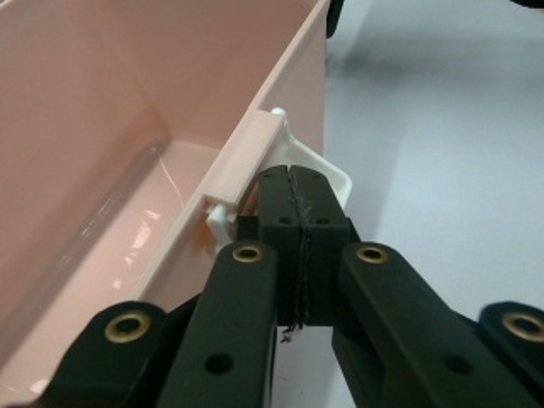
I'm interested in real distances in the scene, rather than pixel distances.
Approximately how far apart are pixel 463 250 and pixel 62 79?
255 mm

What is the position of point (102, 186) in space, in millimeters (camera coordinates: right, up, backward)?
(-122, 13, -263)

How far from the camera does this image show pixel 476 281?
0.199 metres

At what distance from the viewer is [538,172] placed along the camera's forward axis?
23.7 cm

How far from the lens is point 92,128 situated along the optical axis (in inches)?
9.64

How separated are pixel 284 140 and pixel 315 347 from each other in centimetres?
12.2

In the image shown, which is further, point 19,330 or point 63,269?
point 63,269

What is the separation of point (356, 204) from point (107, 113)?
179mm

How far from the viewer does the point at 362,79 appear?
0.314 meters

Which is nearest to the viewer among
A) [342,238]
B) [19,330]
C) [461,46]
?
[342,238]

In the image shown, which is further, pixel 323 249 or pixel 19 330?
pixel 19 330

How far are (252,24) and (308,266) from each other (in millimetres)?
156

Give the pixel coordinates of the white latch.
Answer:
(327,174)

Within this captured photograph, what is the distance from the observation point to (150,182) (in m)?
0.266

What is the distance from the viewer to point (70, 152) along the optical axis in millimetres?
233

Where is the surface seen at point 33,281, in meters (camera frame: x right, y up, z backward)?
(-0.149, -0.048, -0.226)

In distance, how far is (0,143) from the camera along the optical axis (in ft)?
0.633

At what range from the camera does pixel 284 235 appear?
0.080 metres
